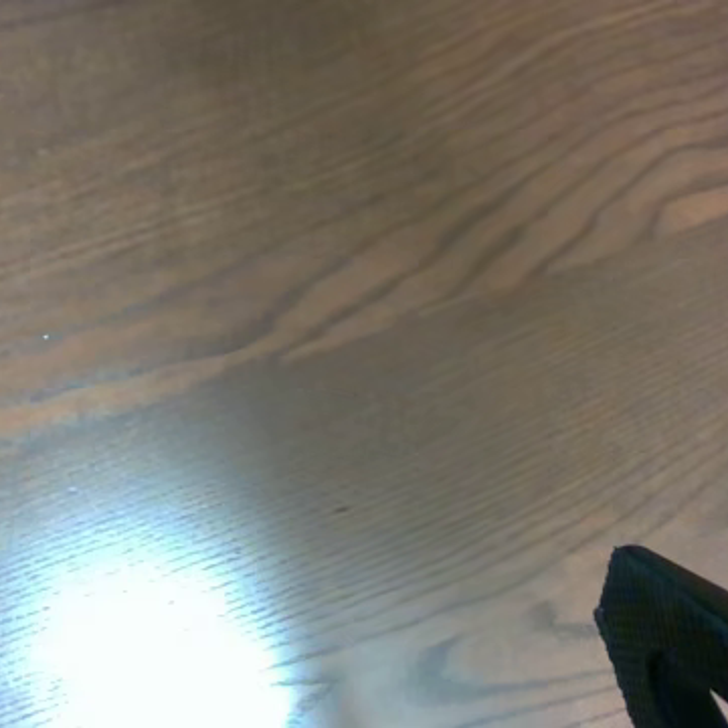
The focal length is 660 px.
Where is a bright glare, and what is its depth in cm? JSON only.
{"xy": [152, 658], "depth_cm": 34.9}
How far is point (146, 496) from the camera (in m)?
0.34
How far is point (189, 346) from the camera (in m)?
0.34
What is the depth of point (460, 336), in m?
0.36
